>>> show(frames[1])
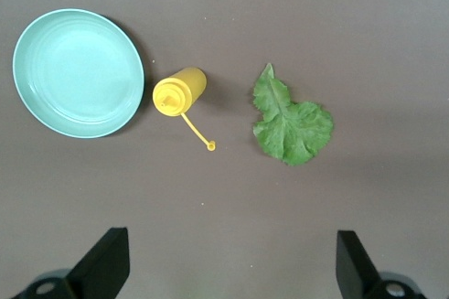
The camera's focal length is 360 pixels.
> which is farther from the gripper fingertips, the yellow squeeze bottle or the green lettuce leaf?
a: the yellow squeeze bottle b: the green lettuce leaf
b
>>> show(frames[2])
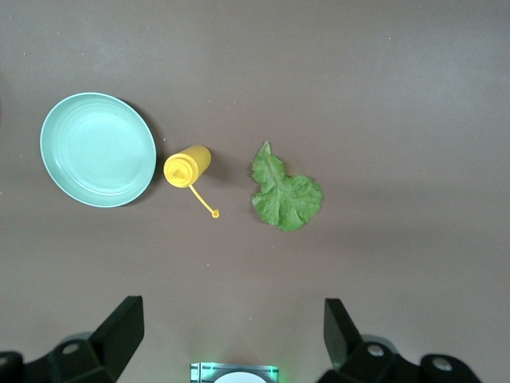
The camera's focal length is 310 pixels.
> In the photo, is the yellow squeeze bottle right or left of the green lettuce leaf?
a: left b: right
a
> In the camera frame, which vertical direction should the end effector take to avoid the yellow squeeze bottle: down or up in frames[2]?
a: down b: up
a
